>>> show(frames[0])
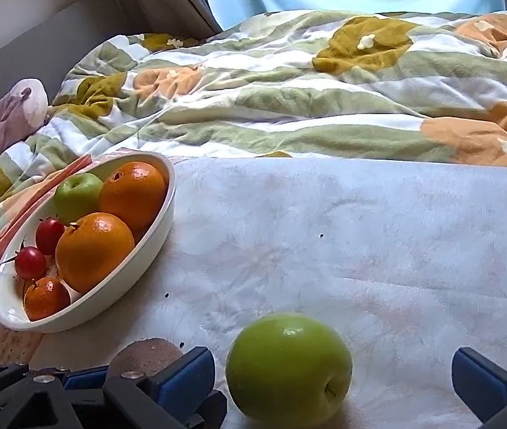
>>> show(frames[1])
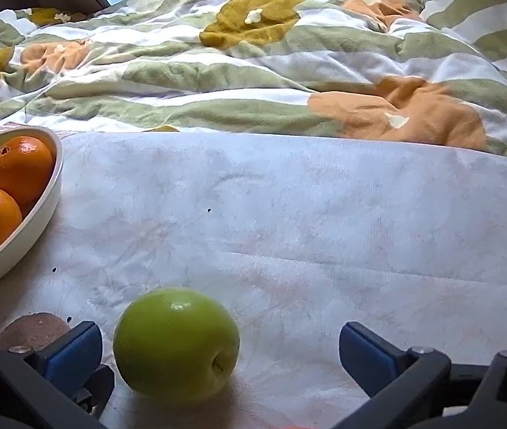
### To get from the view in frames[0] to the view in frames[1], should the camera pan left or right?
right

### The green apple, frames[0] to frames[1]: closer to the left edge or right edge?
left edge

